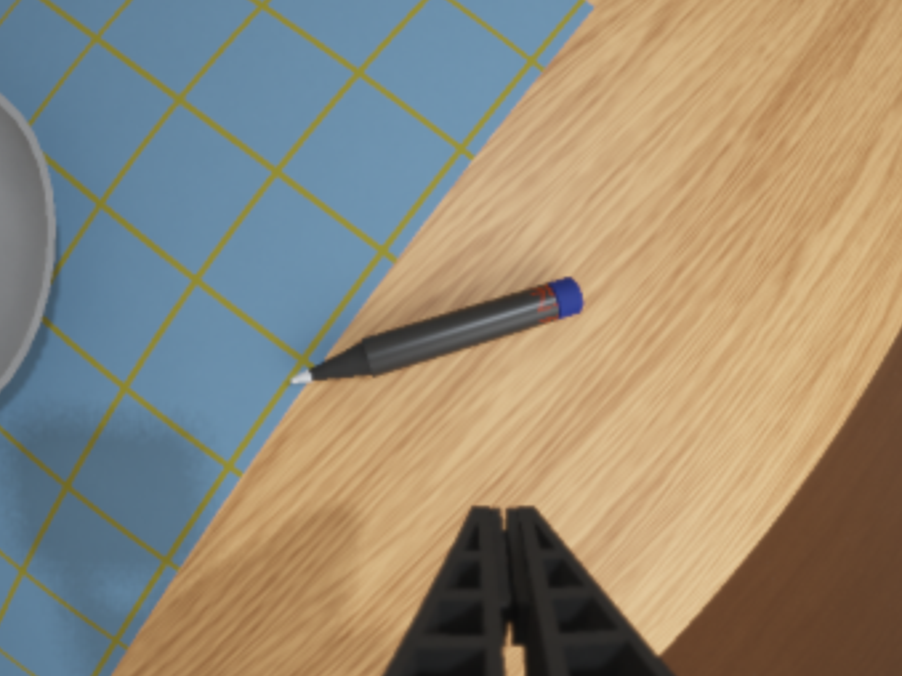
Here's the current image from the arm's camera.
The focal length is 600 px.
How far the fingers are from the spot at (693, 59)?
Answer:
219mm.
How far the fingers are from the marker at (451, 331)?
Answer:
96mm.
